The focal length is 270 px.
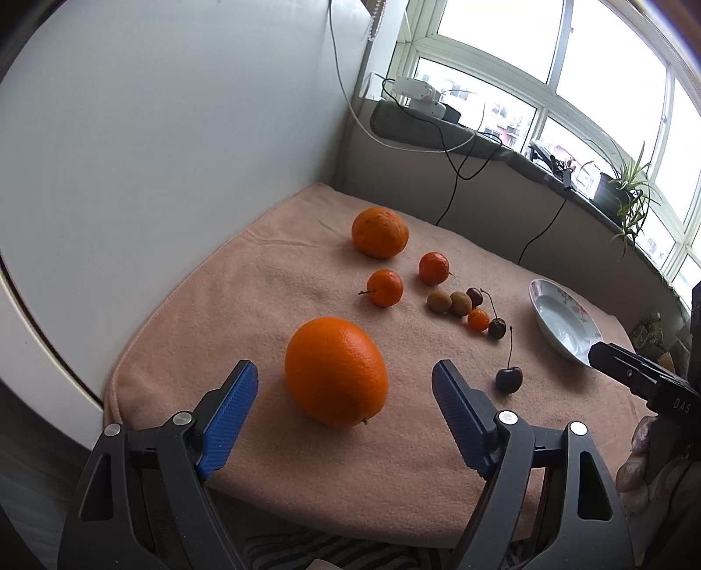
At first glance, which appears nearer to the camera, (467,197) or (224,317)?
(224,317)

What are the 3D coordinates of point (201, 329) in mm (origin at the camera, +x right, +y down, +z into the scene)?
(-118, 32, 197)

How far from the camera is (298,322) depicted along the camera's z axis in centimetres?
23.3

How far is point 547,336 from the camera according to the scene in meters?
0.28

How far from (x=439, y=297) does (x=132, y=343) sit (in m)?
0.30

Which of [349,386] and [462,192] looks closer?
[349,386]

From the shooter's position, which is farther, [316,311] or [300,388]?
[316,311]

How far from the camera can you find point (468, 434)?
2.88 inches

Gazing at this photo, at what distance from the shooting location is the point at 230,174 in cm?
23.3

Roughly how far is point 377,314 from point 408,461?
0.470 ft

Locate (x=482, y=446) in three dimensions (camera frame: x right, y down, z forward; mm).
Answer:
(41, 46, 63)

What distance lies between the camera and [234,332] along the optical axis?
0.674 feet

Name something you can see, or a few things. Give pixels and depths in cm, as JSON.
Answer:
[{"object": "duller orange", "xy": [380, 232], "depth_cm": 31.2}, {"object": "big orange", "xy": [336, 371], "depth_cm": 14.4}, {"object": "white panel wall", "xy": [153, 153], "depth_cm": 12.9}, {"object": "tiny orange fruit", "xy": [477, 319], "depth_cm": 27.2}, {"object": "small mandarin", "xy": [384, 287], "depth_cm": 25.8}]

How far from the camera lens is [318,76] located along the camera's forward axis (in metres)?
0.29

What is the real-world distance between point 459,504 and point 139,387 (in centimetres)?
24.6

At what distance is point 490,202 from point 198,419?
2.080 ft

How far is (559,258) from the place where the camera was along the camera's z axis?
53.0 cm

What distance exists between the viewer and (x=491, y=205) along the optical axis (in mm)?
524
